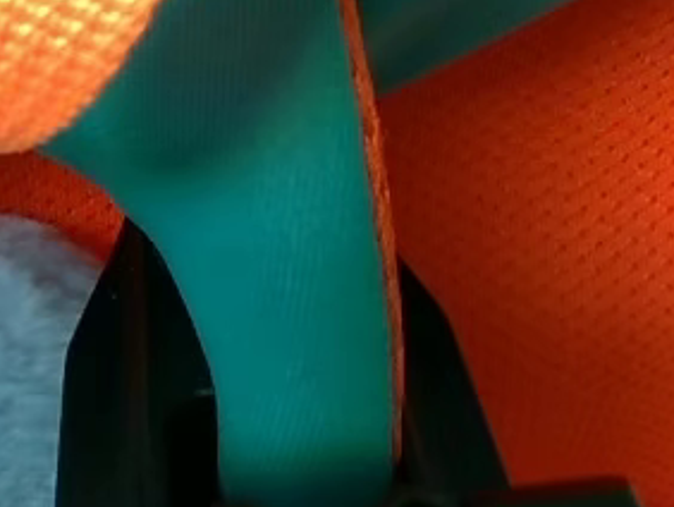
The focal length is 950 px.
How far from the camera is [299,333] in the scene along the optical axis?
3.29 inches

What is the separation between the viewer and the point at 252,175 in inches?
3.16

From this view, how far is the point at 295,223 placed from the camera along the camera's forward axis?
0.267 ft

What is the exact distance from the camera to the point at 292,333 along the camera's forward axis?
0.084m

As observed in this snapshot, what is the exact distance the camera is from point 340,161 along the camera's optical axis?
81mm

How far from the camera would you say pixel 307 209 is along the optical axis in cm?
8.1

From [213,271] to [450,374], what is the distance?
2.5cm

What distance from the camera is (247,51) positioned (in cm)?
7.8

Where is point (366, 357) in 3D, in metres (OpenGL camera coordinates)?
(0.002, -0.009, -0.085)

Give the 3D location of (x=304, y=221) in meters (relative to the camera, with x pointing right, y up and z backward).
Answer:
(-0.003, 0.003, -0.081)

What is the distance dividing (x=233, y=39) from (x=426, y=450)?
4.0cm

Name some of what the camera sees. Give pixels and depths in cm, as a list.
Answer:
- teal backpack strap (273,249): 8.2 cm

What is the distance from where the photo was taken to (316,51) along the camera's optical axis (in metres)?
0.079
